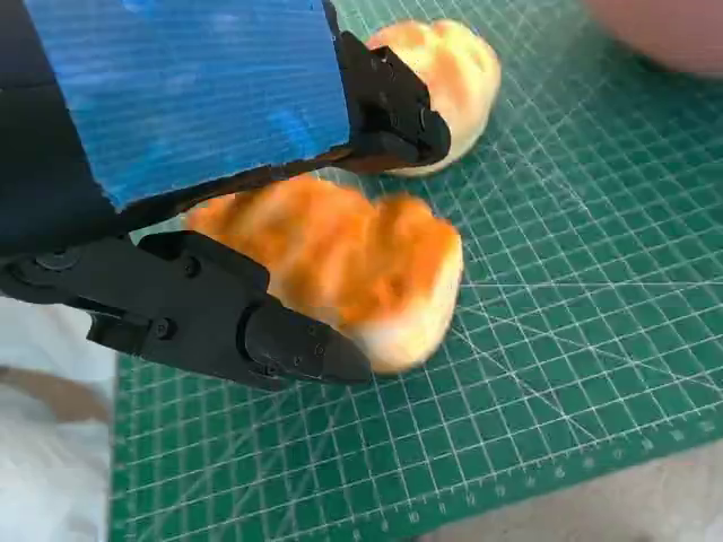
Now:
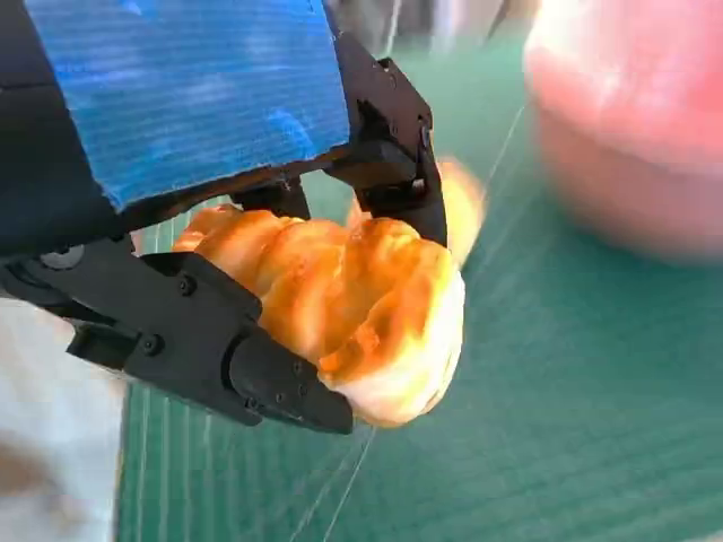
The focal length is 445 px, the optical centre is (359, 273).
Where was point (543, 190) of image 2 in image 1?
[590, 37]
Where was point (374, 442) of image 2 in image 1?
hidden
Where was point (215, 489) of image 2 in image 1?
[213, 384]
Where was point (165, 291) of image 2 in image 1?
on the gripper
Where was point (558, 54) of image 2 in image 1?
out of view
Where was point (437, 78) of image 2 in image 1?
out of view
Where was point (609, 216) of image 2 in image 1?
[677, 39]
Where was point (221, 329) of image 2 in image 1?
on the gripper
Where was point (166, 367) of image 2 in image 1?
on the gripper
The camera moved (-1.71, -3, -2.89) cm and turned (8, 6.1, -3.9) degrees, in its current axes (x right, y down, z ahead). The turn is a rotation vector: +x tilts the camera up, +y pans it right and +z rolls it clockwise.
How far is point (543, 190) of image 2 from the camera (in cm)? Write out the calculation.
In image 1: (590, 37)
Lens distortion: small
With the camera's turn undone = (590, 37) rotated by (-8, -6.1, 3.9) degrees = (534, 133)
Disparity in y = 133 - 190 = -57 px
Pixels from centre = 133 - 273 = -140 px
Depth = (focal length × move down - pixels from centre × move ahead) / disparity = (445 × (-3) - (-140) × (-2.89)) / (-57) = (-1335 - 404.6) / (-57) = -1739.6 / (-57) = 30.5 cm
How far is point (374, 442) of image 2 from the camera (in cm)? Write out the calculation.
In image 1: hidden, so can't triangulate
Estimated depth ≈ 19.7 cm
